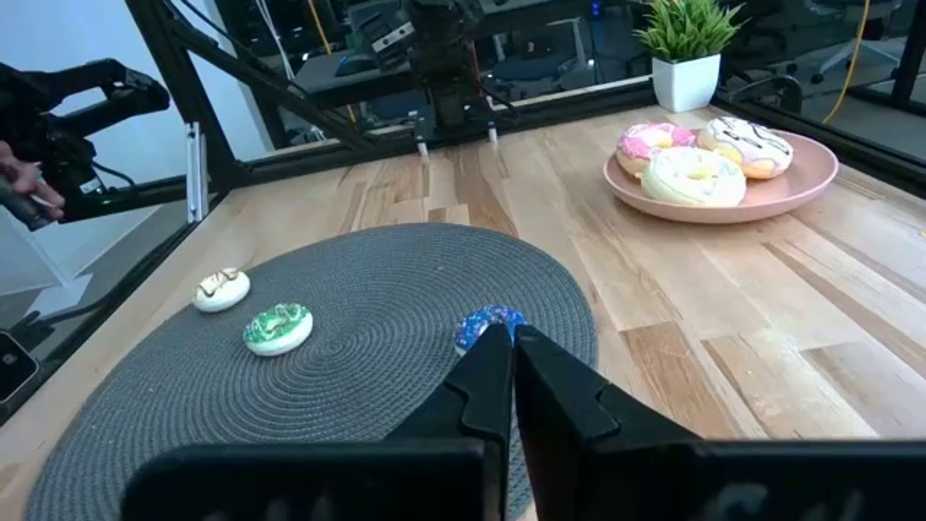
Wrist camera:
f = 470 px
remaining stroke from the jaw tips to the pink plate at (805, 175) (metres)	0.32
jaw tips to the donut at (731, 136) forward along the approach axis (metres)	0.35
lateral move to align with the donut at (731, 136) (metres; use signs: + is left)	-0.23
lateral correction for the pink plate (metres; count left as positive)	-0.29
